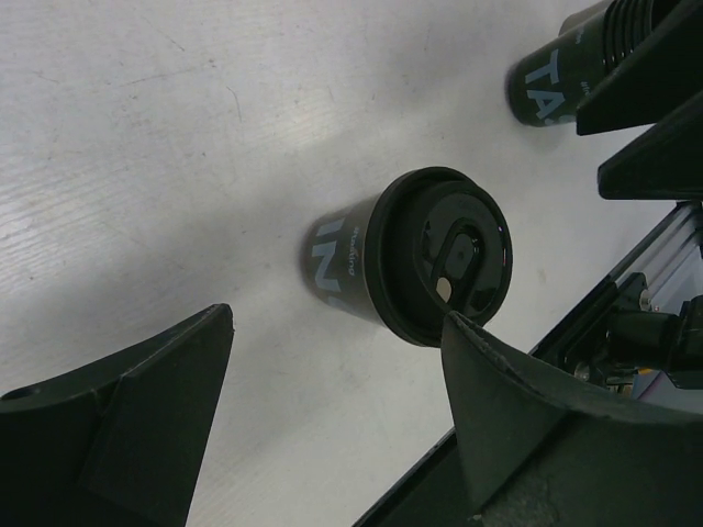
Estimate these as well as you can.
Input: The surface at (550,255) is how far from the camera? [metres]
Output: 0.44 metres.
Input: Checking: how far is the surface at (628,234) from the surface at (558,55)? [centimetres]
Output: 29 centimetres.
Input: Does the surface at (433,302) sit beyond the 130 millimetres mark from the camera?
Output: Yes.
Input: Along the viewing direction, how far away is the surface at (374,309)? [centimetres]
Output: 20 centimetres.
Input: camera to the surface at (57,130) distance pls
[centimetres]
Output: 21 centimetres.
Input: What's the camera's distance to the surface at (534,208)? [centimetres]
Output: 42 centimetres.
